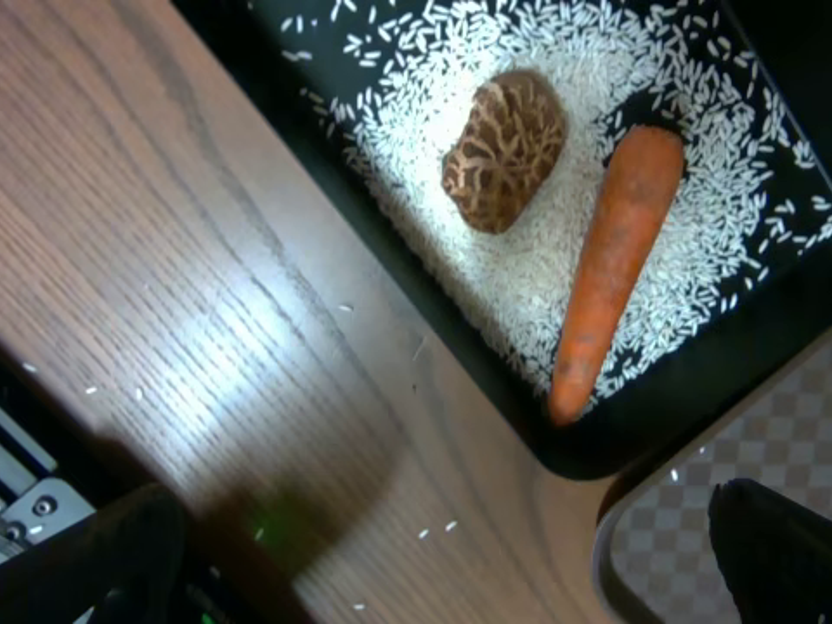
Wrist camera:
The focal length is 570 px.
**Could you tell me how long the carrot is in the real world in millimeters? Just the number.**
136

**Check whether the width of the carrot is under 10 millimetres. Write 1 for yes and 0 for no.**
0

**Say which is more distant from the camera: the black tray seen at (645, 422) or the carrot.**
black tray

